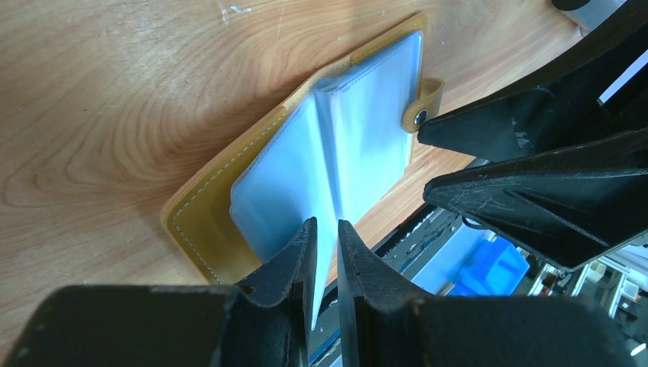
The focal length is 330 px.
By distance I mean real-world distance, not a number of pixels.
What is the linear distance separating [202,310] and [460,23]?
0.228 meters

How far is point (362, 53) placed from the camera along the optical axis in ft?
0.483

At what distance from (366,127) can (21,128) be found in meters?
0.127

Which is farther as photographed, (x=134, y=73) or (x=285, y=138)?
(x=285, y=138)

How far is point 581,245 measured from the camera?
0.505 feet

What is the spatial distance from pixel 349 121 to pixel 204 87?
66 mm

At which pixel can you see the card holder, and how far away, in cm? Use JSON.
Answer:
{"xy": [199, 222], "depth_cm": 11.8}

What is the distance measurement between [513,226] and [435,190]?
0.046 metres

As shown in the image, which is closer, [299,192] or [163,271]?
[163,271]

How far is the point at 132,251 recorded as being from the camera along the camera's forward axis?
0.376 ft

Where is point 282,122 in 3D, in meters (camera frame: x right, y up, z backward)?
(-0.018, 0.025, -0.128)

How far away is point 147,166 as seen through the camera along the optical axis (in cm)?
10.4

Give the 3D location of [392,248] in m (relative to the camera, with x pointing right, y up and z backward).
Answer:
(0.062, -0.062, -0.330)

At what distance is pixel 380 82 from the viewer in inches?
6.14

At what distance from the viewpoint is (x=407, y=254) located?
1.243ft

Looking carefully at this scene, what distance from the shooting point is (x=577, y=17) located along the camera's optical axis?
0.333 m

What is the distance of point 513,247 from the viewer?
787 mm

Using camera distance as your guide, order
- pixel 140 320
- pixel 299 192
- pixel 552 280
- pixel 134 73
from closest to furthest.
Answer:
pixel 140 320
pixel 134 73
pixel 299 192
pixel 552 280
